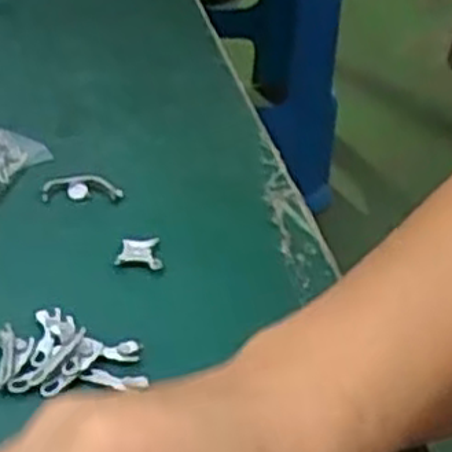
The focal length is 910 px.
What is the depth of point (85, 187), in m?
0.410
